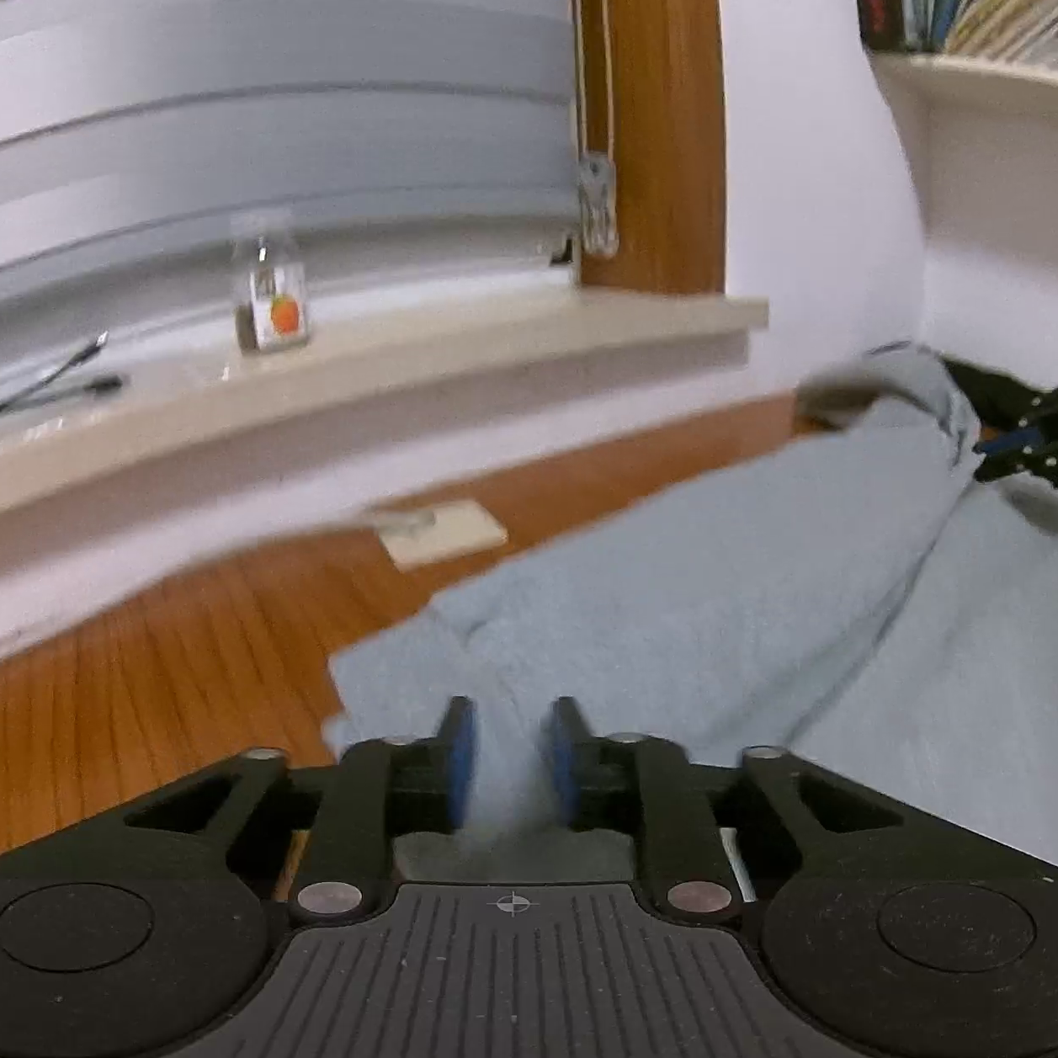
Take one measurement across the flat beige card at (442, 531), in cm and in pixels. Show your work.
Physical size ≈ 7.1 cm
Edge pixels: (384, 546), (496, 519)
Size in the image = sqrt((496 - 384)^2 + (546 - 519)^2) = 115 px
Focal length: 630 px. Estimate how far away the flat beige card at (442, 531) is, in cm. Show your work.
Distance = focal length * physical size / size in the image = 630 * 7.1 / 115 = 38.9 cm
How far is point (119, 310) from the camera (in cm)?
33.4
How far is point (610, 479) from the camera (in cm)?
44.5
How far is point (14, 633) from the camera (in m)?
0.288
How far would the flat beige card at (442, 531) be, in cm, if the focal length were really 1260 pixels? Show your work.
Distance = focal length * physical size / size in the image = 1260 * 7.1 / 115 = 77.8 cm
